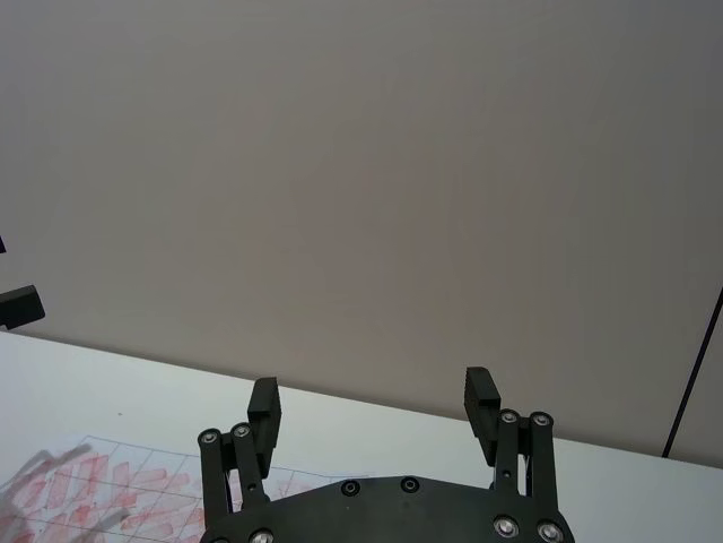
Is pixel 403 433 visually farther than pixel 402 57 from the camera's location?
Yes

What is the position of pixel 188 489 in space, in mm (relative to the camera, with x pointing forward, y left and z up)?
(353, 141, -174)

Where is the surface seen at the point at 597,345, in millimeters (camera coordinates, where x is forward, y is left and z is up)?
(407, -215, -68)

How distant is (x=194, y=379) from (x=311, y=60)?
0.337 m

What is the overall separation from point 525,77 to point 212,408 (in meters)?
0.404

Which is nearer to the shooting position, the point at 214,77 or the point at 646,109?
the point at 646,109

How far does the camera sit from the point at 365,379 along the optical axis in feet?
1.547

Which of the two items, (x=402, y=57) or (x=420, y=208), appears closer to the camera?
(x=402, y=57)

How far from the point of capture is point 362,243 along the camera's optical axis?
1.377ft

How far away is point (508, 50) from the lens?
326mm

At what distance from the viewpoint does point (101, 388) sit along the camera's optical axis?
17.55 inches

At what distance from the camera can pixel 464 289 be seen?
0.414m

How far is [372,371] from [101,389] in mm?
275

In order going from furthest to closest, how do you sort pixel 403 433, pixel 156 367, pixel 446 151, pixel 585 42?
pixel 156 367, pixel 403 433, pixel 446 151, pixel 585 42

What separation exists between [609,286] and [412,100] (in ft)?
0.767

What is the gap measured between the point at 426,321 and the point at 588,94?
0.235 m

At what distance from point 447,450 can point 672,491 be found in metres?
0.192

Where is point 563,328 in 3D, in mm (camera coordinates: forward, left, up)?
(408, -184, -52)

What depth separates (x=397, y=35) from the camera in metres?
0.335

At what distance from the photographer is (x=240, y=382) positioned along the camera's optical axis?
47.6 cm

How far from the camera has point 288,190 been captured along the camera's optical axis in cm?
41.7

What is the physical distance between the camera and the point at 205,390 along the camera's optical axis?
1.501ft

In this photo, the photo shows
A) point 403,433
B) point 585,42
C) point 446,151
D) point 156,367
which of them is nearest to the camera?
point 585,42
